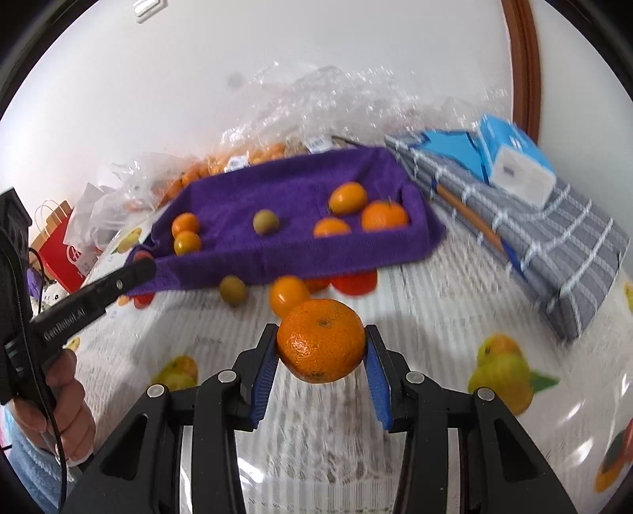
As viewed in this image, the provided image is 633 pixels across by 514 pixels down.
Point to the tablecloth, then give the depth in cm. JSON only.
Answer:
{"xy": [415, 308], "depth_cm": 17.1}

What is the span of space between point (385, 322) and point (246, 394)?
0.400 ft

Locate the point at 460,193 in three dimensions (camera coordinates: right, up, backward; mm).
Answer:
(135, 73, -200)

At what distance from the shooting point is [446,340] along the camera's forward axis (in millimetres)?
148

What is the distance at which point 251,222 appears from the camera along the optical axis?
285mm

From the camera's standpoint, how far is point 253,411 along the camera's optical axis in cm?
6.6

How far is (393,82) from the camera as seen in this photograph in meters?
0.36

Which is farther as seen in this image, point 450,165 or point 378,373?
point 450,165

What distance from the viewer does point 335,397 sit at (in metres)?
0.14

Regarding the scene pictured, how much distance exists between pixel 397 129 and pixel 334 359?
0.41 m

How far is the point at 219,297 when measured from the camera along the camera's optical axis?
21.6cm

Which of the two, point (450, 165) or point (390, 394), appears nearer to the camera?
point (390, 394)

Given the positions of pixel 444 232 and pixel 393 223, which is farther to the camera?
pixel 444 232

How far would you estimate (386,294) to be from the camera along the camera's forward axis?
186mm

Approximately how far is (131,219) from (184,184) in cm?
16.7

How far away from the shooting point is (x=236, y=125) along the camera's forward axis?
42.9 cm

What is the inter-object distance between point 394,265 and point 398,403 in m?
0.15

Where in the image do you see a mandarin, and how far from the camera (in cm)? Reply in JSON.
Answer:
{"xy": [321, 341], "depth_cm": 9.9}

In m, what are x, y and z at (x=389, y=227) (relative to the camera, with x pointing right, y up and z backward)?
(0.055, 0.034, -0.190)
